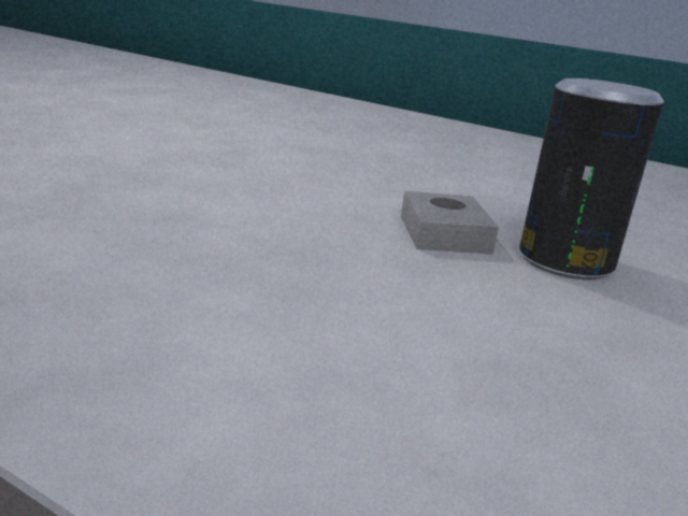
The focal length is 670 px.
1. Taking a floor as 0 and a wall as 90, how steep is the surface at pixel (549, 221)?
90 deg
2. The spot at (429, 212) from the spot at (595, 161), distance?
117 millimeters
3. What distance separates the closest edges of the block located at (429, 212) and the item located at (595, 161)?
18 millimeters
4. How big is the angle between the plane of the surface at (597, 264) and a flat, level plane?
90 deg
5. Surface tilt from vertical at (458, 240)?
0 deg
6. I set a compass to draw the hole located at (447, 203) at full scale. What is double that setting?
28 millimeters
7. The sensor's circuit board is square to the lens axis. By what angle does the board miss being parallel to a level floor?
67 deg
